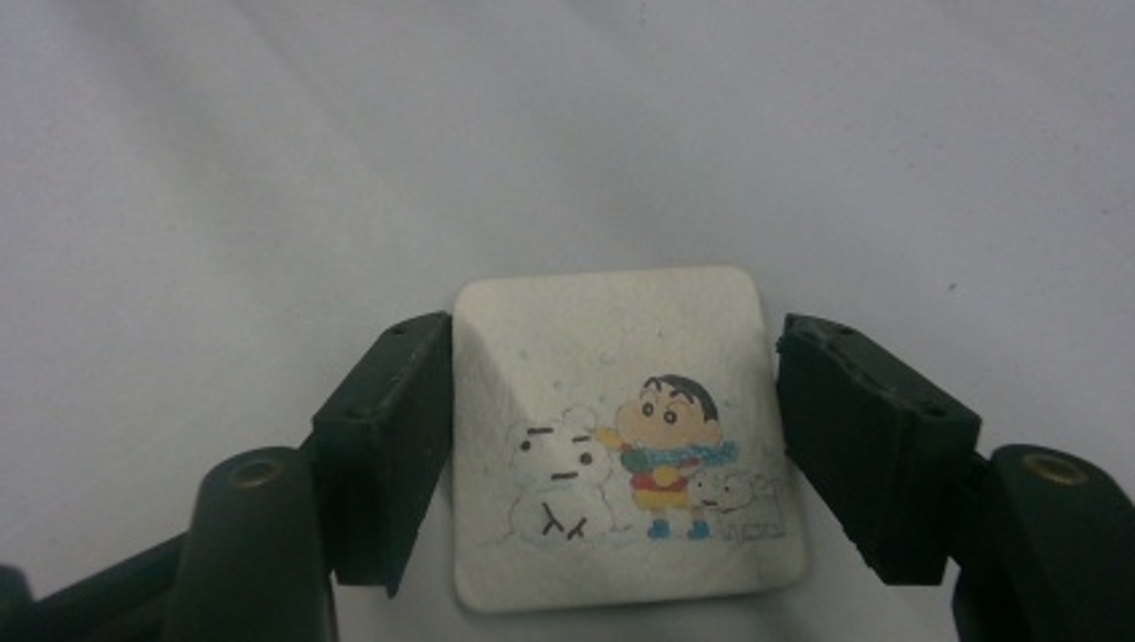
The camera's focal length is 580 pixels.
The cartoon coaster measures 48 mm across.
The picture puts the cartoon coaster at a depth of 82 mm.
